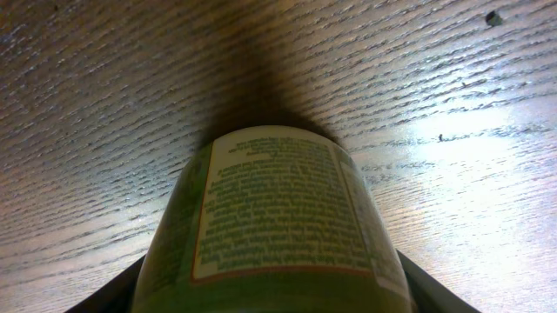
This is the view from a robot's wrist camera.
### Can you measure the surface at (228,46) to the surface at (327,264), in m? Reply in plain English.
It's about 0.059 metres.

### Which sits further from the lens, the surface at (529,68) or the surface at (541,209)? Reply in plain English.
The surface at (541,209), I'd say.

### What is the distance between the camera and the surface at (94,91), in m? Reply in plain English.
0.084 metres, roughly.

### Compute the depth of the surface at (327,264) in camera coordinates. Answer in m. Reply in plain English.
I'd estimate 0.056 metres.

### depth of the surface at (540,136)
Answer in m. Reply in plain English.
0.090 metres, roughly.

### Tell me the distance from the viewpoint to the surface at (228,46). Answer in m. Reply in plain English.
Looks like 0.076 metres.

### distance camera the surface at (102,25)
Answer in m. Reply in plain English.
The depth is 0.073 metres.

